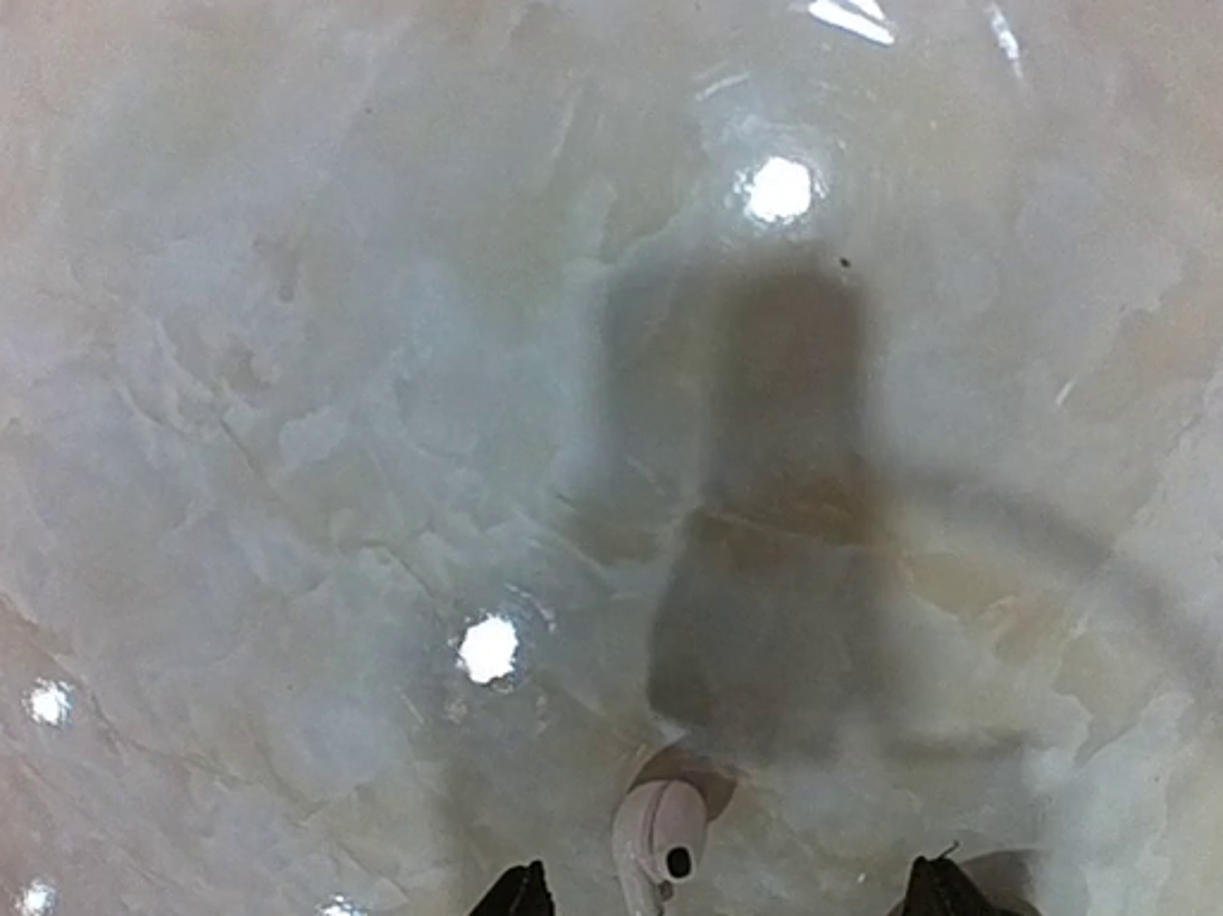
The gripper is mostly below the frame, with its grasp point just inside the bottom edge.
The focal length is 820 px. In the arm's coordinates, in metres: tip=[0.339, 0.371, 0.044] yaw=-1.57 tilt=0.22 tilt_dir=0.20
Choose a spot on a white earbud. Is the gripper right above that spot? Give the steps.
White earbud: pixel (659, 821)
Going straight down, the gripper lands at: (735, 768)
Error right in the image ≈ -0.013 m
Error up in the image ≈ -0.009 m
Image right, in the arm's axes = (cos(yaw), sin(yaw)) = (cos(-1.57), sin(-1.57)) = (0.001, -1.000)
Image up, in the arm's axes = (-sin(yaw), cos(yaw)) = (1.000, 0.001)
Move = error right * image right + error up * image up = -0.013 * (0.001, -1.000) + (-0.009) * (1.000, 0.001) = (-0.009, 0.013) m
Goal = tip + move = (0.339, 0.371) + (-0.009, 0.013) = (0.330, 0.384) m
Distance to move = sqrt((-0.009)^2 + 0.013^2) = 0.016 m
Lined up (within 0.02 m)? 0.016 < 0.02, so yes
